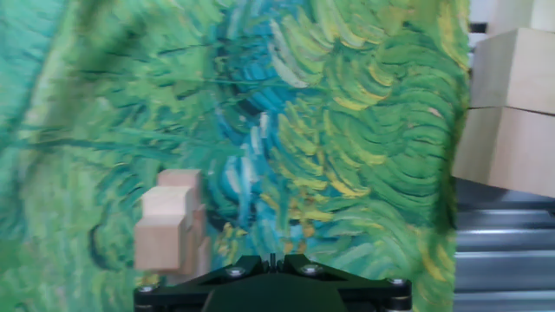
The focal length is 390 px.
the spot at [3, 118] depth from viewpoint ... 33.0 cm
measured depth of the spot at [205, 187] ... 34.6 cm
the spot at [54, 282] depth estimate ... 34.7 cm
